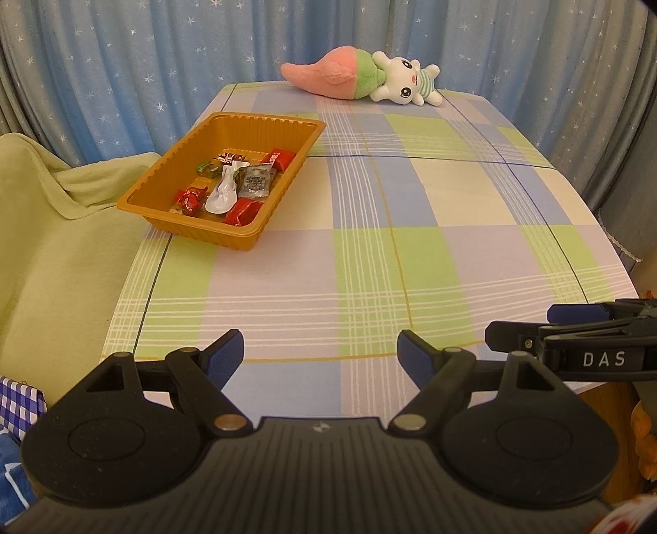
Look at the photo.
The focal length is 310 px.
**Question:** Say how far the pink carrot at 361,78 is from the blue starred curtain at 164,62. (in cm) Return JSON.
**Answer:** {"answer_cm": 63.2}

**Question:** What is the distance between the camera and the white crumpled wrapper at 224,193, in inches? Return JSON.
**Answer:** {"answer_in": 15.8}

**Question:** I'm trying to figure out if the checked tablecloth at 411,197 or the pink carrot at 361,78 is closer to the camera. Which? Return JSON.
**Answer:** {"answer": "checked tablecloth"}

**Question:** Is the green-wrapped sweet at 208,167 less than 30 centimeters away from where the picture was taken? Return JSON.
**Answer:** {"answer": false}

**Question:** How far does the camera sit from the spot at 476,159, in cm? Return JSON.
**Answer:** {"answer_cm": 52.2}

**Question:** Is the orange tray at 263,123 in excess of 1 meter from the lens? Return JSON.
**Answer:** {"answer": false}

